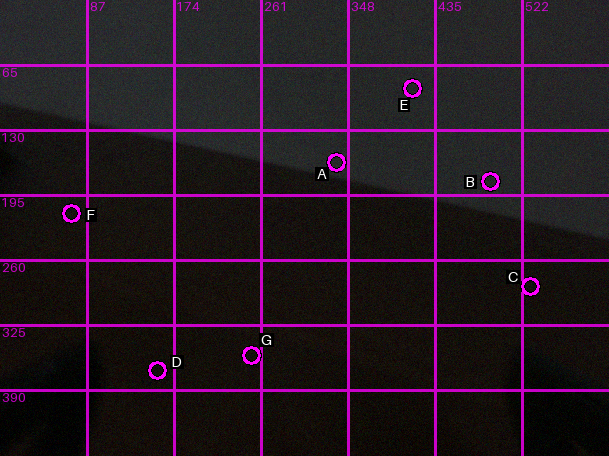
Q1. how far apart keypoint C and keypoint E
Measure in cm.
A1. 28.8

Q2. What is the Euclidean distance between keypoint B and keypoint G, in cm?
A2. 42.5

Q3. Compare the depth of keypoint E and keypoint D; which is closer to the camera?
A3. keypoint D

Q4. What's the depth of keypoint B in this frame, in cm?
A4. 57.0

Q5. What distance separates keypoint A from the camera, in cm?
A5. 61.7

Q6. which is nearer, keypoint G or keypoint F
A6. keypoint G

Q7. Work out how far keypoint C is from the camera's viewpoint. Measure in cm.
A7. 44.1

